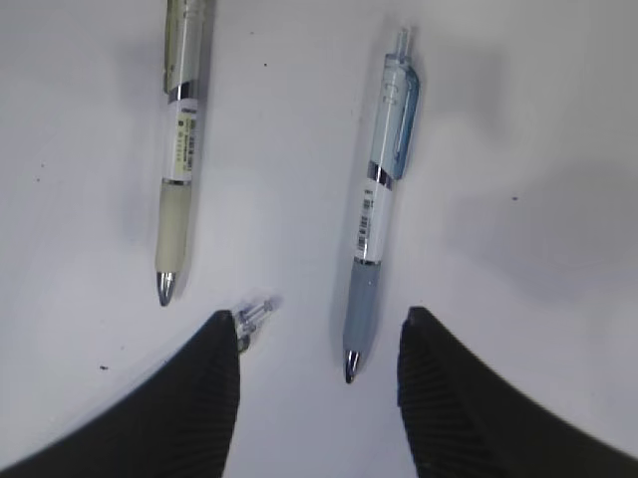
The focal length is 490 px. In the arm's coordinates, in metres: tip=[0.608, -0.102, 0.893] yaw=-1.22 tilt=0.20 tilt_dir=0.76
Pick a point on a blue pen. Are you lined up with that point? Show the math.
Blue pen: pixel (377, 204)
Going straight down, the gripper lands at: (329, 227)
Error right in the picture ≈ 0.020 m
Error up in the picture ≈ 0.012 m
Picture right, in the arm's axes = (cos(yaw), sin(yaw)) = (cos(-1.22), sin(-1.22)) = (0.344, -0.939)
Picture up, in the arm's axes = (-sin(yaw), cos(yaw)) = (0.939, 0.344)
Move = error right * picture right + error up * picture up = 0.020 * (0.344, -0.939) + 0.012 * (0.939, 0.344) = (0.018, -0.015) m
Goal = tip + move = (0.608, -0.102) + (0.018, -0.015) = (0.626, -0.117) m
Length of the move = sqrt(0.018^2 + (-0.015)^2) = 0.023 m
Lined up (within 0.02 m)? 0.023 >= 0.02, so no
